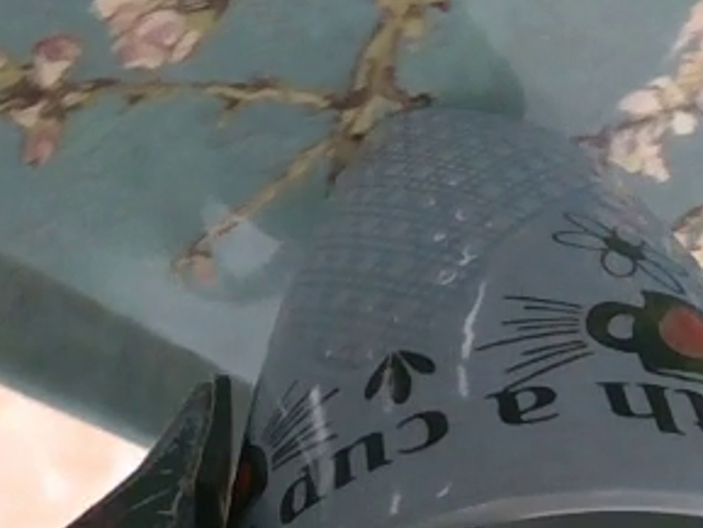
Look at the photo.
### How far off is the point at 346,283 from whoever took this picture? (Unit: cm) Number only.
12.0

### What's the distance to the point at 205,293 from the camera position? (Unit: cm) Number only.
17.5

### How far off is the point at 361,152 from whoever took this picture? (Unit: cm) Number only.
16.6

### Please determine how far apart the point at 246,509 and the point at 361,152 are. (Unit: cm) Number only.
7.8

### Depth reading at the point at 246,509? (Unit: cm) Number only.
10.0

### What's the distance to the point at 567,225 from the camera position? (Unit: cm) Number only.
11.7

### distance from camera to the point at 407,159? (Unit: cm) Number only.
15.0

